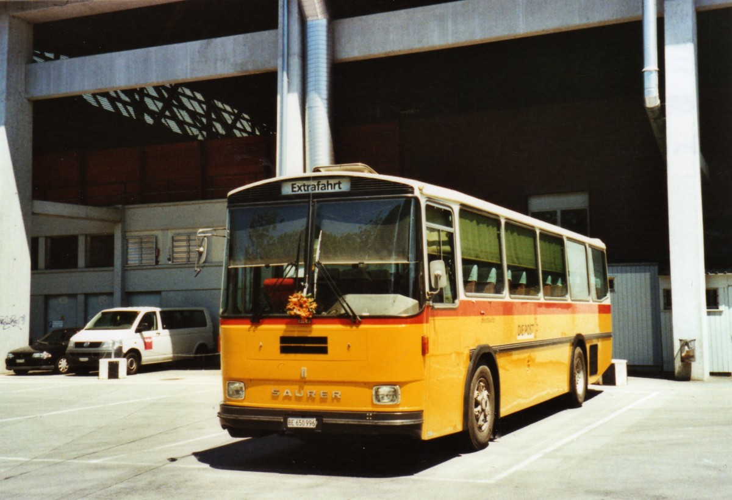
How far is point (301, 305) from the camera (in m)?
8.242
